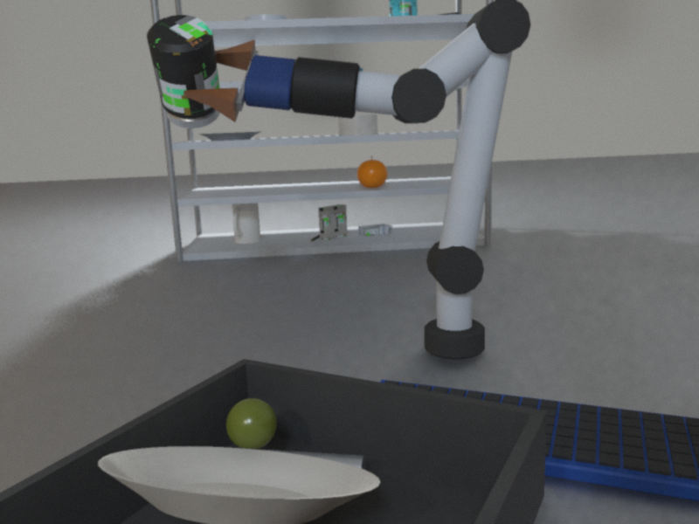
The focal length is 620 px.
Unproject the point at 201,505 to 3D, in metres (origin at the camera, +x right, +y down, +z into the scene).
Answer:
(-0.084, 0.138, 0.350)

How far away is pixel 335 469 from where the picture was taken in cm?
48.3

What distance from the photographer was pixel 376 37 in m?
1.631

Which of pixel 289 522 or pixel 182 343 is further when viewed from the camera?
pixel 182 343

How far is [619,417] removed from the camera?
60.4 cm

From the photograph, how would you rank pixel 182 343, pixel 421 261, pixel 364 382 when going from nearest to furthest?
pixel 364 382 → pixel 182 343 → pixel 421 261

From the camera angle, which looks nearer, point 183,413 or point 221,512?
point 221,512

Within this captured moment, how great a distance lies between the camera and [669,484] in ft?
1.624

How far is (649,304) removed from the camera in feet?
3.323

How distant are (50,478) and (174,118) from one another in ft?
1.550

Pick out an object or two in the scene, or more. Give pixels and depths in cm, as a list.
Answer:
- ball (251, 424): 51.2 cm
- jar (183, 67): 70.2 cm
- plate (238, 480): 48.0 cm

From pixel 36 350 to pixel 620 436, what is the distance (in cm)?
78.6

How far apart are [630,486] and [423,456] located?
0.558ft

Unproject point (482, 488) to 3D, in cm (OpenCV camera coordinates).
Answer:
(11.1, 18.9, 51.5)

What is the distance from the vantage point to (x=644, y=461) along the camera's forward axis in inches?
20.69

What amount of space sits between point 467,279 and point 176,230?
90.7cm

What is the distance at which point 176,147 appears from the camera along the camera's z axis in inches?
57.36

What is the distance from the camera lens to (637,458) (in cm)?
52.5
